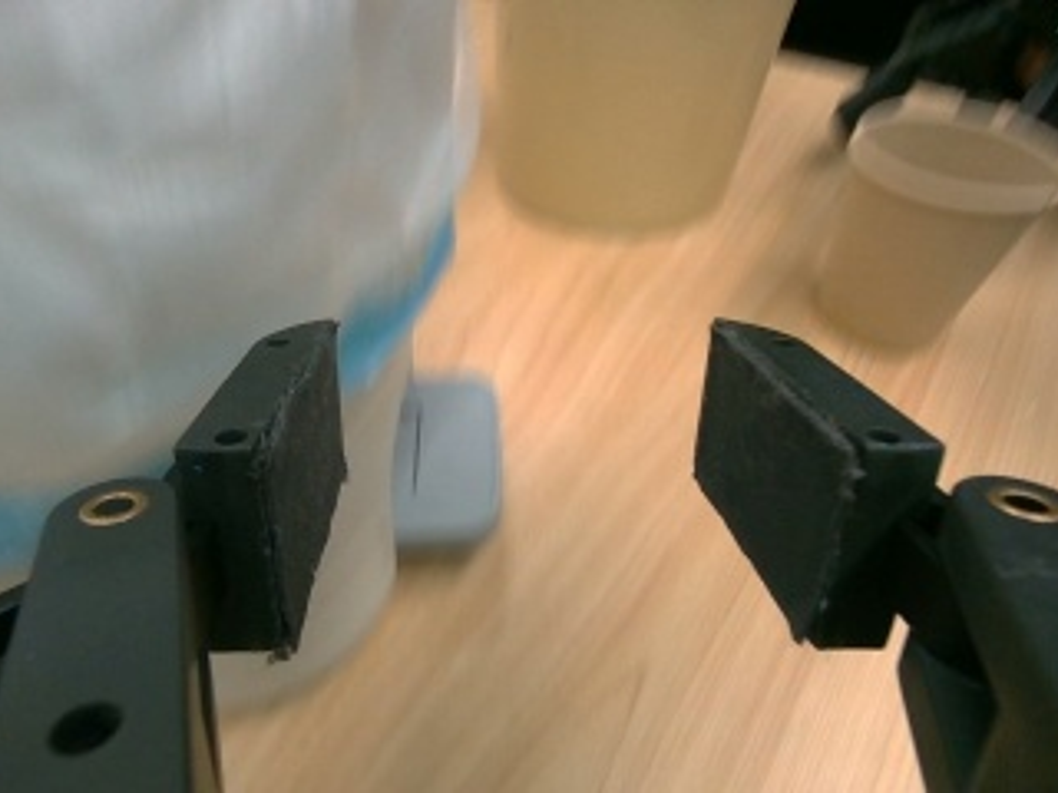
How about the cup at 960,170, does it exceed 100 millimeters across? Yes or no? no
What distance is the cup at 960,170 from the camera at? 299 millimeters
